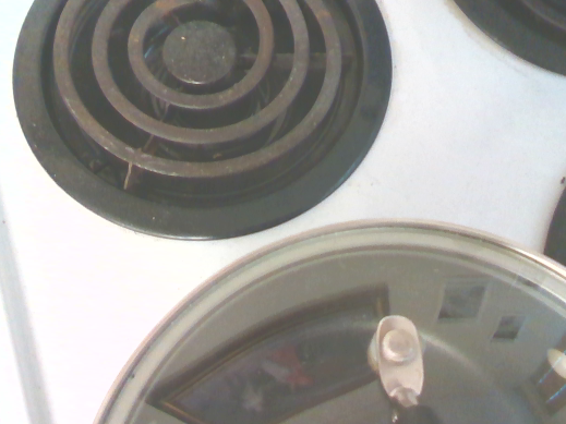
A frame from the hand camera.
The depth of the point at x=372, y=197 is 31 cm.
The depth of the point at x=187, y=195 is 31 cm.
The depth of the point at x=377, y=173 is 32 cm.
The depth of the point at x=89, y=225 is 30 cm.
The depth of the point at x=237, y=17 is 33 cm.
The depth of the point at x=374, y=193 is 31 cm.
